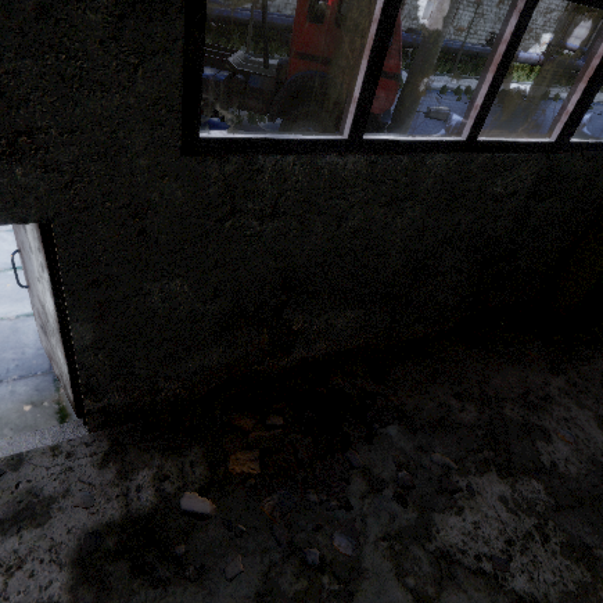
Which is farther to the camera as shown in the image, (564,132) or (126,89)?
(564,132)

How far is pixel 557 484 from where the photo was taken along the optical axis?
467 cm

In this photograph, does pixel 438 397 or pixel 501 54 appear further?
pixel 438 397

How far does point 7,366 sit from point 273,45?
21.0 metres

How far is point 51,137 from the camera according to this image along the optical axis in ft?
7.99

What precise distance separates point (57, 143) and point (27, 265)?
183 centimetres

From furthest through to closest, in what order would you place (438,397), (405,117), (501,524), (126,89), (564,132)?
(405,117) > (438,397) > (564,132) > (501,524) > (126,89)

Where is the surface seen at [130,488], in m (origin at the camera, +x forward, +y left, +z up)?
(3.66, 1.48, -1.62)

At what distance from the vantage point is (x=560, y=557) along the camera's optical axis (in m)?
4.01

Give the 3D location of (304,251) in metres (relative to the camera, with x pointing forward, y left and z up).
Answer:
(3.91, -0.01, 0.42)

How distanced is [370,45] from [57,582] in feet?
14.3

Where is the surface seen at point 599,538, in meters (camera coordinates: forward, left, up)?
(4.26, -2.85, -2.29)

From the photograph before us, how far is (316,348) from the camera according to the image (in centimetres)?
492

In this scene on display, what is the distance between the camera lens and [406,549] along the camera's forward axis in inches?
148

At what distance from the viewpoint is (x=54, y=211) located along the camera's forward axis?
2.67 m

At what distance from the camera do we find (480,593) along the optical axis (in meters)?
3.60

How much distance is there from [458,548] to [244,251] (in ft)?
10.5

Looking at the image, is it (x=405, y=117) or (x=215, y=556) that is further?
(x=405, y=117)

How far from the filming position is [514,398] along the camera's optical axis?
221 inches

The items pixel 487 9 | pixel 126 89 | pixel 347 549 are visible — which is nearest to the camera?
pixel 126 89

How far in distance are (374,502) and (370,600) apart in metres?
0.85

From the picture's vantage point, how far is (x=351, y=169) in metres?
3.62

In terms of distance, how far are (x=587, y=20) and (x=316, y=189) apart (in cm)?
6184
